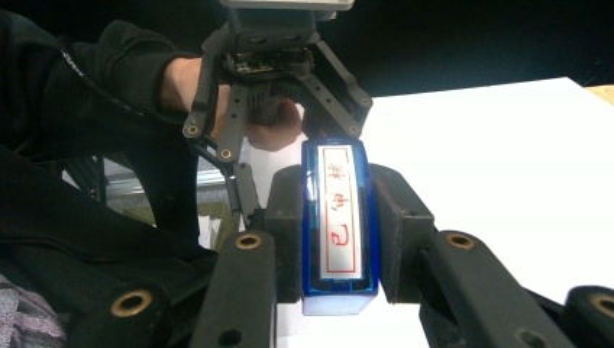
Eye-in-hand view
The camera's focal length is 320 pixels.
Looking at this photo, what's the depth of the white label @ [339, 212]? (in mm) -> ~87 millimeters.
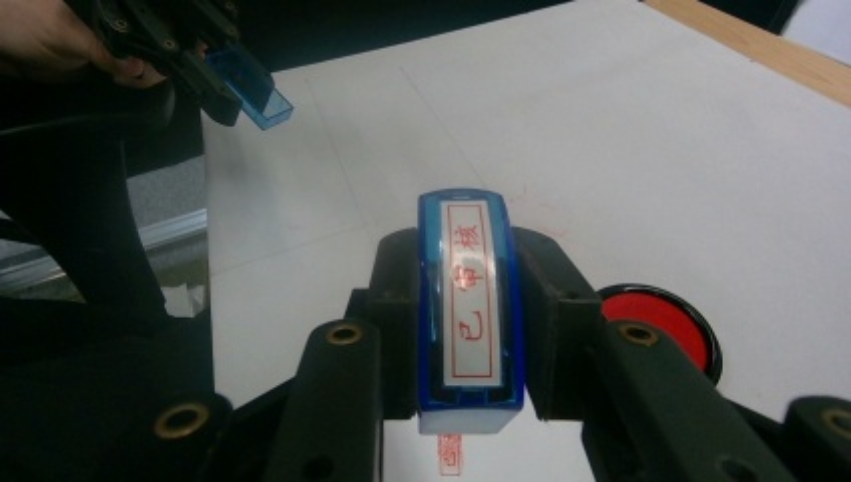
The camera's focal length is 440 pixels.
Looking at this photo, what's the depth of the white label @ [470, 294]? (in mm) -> ~86 millimeters.
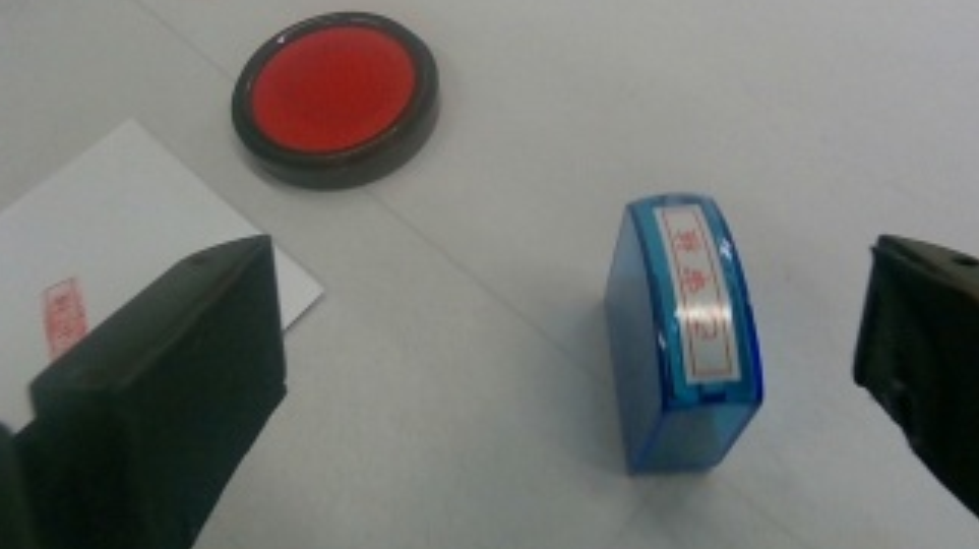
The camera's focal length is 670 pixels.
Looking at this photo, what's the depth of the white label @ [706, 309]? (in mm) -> ~127 millimeters.
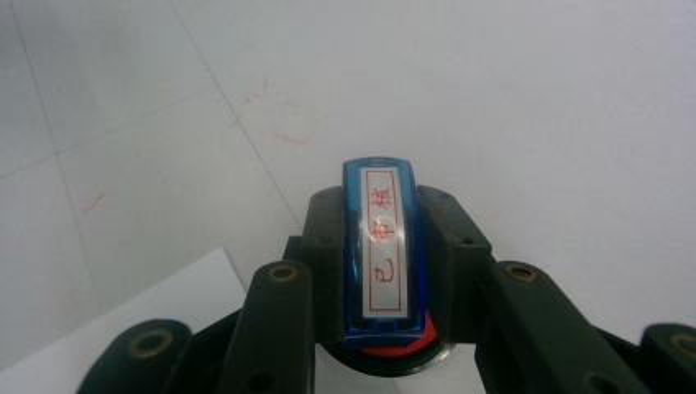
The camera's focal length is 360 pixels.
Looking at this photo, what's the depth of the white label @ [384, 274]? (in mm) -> ~86 millimeters.
